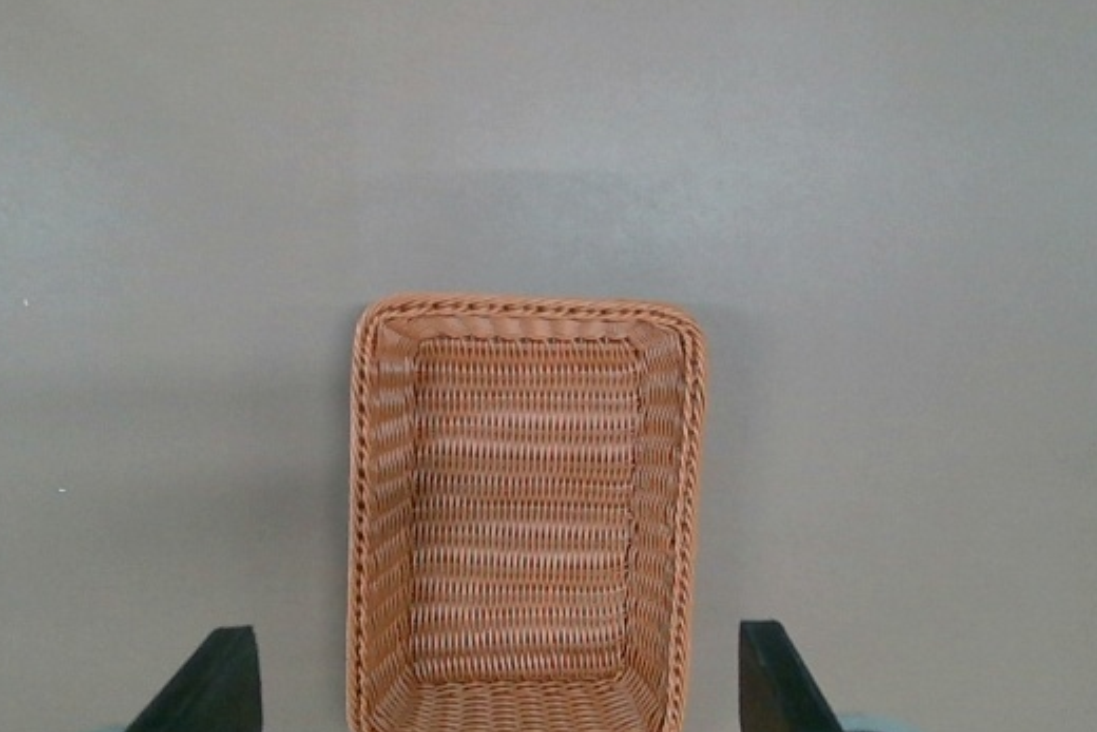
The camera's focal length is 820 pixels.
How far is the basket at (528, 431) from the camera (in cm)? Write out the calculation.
True size ~ 24.2 cm
Opposite edges: (350, 528), (694, 534)
Size in the image = sqrt((694 - 350)**2 + (534 - 528)**2) = 344 px
Distance = focal length * true size / size in the image = 820 * 24.2 / 344 = 57.7 cm
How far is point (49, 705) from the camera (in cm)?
62.6
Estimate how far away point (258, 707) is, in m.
0.151
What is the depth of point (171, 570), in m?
0.623
